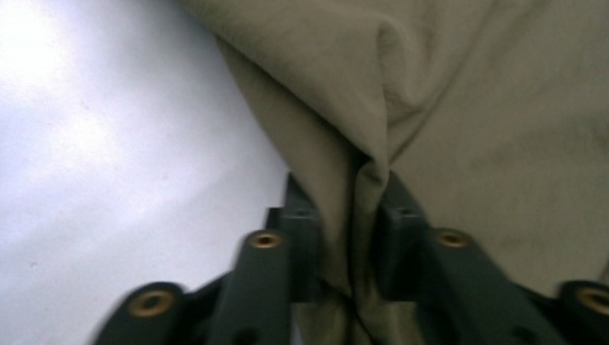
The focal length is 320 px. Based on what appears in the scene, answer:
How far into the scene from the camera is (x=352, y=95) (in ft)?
0.329

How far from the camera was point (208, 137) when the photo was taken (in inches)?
4.67

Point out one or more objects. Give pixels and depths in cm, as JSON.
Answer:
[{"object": "garment", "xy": [433, 108], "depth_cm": 12.8}]

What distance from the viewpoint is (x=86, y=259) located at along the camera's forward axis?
10.1 cm

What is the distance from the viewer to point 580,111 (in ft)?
0.532

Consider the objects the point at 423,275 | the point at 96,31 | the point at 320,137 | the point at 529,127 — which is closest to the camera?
the point at 423,275

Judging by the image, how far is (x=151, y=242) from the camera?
0.345 feet

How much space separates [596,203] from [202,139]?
0.178 metres

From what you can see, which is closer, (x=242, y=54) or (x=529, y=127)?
(x=242, y=54)

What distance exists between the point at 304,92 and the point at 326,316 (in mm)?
66

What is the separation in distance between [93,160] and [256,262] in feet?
0.270

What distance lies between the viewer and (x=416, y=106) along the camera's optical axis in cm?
12.1

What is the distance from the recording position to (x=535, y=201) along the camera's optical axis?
0.447ft

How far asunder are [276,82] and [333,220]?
0.049m

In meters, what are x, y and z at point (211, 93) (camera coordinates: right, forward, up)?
(-0.037, 0.124, 0.031)

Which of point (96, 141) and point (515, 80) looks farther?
point (515, 80)

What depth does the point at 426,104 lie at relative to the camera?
124 millimetres

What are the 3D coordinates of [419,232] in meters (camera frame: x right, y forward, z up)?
(0.028, 0.076, -0.014)
